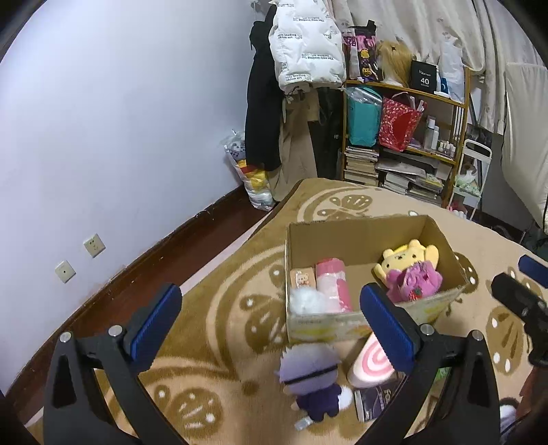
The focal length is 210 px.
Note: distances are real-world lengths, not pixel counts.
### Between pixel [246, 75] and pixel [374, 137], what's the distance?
Approximately 32.6 in.

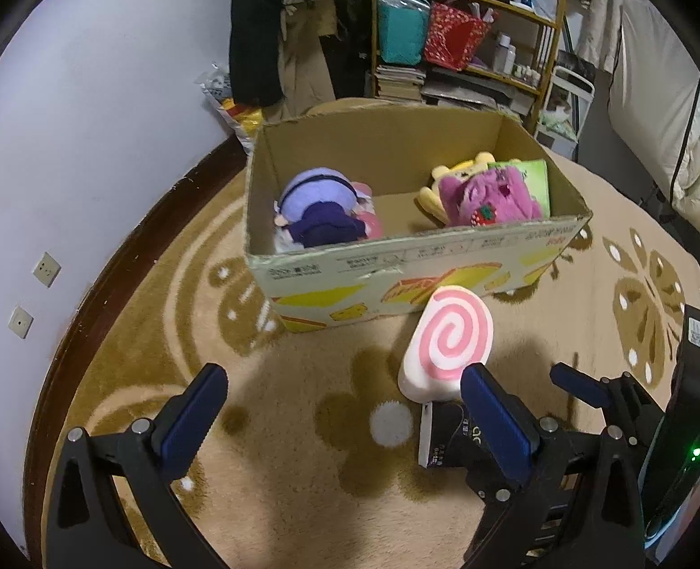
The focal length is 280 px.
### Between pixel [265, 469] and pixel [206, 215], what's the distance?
Approximately 11.6 in.

